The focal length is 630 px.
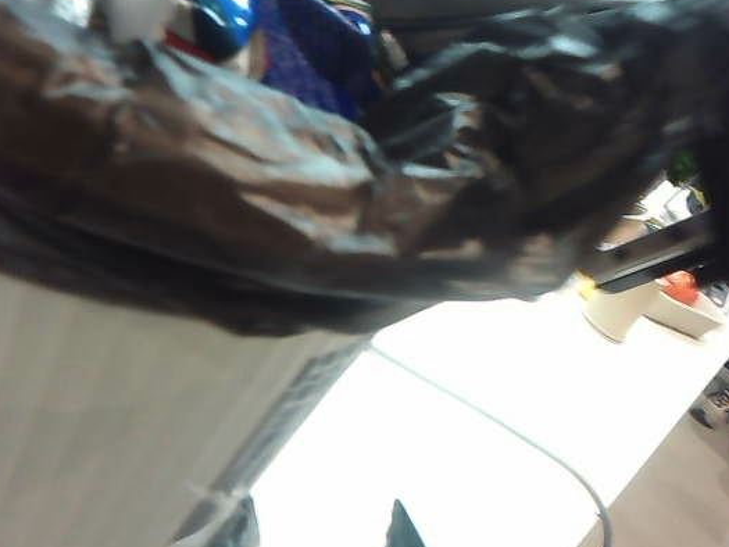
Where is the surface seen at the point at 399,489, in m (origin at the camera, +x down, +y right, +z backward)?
(0.150, 0.024, -0.438)

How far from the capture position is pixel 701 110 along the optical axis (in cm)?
13.4

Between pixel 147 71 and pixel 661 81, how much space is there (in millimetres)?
99

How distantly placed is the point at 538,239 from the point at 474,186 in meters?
0.02

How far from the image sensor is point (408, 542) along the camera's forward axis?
8.6 cm

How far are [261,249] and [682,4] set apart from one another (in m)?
0.10

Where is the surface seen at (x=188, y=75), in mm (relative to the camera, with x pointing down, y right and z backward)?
(-30, -27, -98)

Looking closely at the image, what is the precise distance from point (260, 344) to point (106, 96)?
2.50 inches

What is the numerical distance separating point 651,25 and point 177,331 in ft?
0.38

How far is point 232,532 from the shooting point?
0.09 meters

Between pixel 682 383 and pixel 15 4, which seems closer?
pixel 15 4

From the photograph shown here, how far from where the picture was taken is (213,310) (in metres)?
0.12

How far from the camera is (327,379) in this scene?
16.1 cm

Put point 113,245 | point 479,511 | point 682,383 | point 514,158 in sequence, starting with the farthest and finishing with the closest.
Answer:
point 682,383 → point 479,511 → point 514,158 → point 113,245

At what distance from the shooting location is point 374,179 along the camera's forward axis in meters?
0.11

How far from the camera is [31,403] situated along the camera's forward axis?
143 mm

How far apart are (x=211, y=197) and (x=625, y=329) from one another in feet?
2.80

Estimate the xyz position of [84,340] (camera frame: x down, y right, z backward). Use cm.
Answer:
(1.4, -5.7, -13.0)

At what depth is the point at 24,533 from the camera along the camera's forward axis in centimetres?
17.8

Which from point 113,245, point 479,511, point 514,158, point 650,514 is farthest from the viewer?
point 650,514

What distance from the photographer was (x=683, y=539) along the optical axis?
199.0cm

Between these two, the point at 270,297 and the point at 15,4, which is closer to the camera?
the point at 15,4

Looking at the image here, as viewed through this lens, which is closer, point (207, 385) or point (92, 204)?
point (92, 204)
